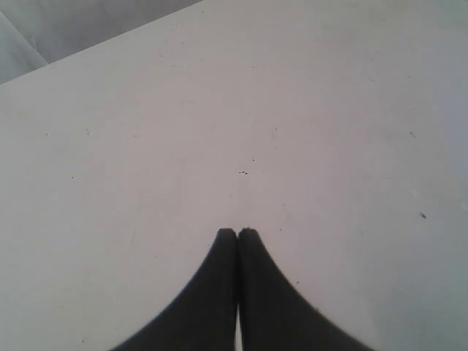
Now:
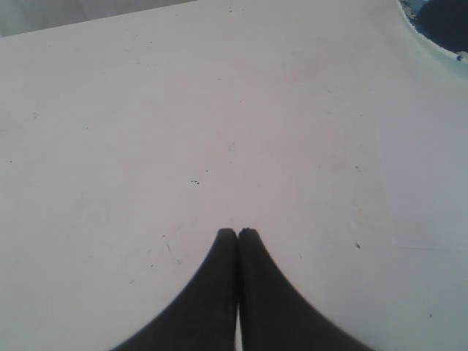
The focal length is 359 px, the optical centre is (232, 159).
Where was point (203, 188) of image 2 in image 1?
[251, 177]
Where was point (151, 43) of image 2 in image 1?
[182, 44]
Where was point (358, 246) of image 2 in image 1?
[423, 216]
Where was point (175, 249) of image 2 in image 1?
hidden
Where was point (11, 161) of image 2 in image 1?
[72, 176]
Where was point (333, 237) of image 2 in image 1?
[393, 210]
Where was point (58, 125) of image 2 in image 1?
[108, 136]
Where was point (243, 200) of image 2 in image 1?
[292, 185]
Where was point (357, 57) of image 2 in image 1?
[396, 18]
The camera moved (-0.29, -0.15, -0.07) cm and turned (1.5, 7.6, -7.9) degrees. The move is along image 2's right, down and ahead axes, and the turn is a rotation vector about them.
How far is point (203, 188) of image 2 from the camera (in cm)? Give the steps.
Same point in image 1: (251, 177)
Lens distortion: small
Without the rotation = (251, 177) rotated by (-1.5, -7.6, 7.9) degrees = (200, 186)
Shift in x = 200 - 203 = -3 px, too small to triangulate
Estimated depth ≈ 32.3 cm
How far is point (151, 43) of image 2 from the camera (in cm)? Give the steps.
Same point in image 1: (182, 44)
Lens distortion: small
Without the rotation = (182, 44) rotated by (-1.5, -7.6, 7.9) degrees = (149, 42)
Shift in x = 149 - 151 = -2 px, too small to triangulate
Estimated depth ≈ 56.9 cm
